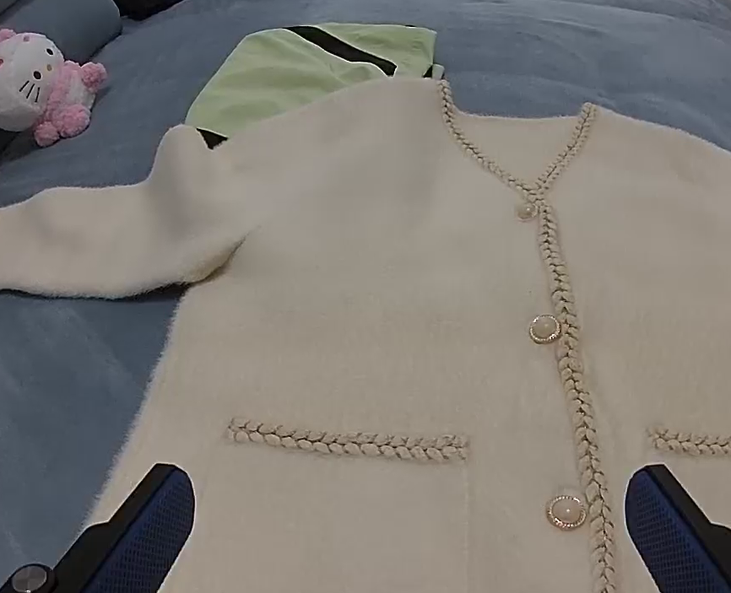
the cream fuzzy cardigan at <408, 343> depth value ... 0.35 m
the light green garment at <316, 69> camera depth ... 0.59 m
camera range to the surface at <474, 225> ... 0.42 m
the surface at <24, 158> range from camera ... 0.66 m
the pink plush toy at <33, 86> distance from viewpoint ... 0.61 m
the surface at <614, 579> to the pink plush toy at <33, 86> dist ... 0.87 m
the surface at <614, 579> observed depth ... 0.21 m
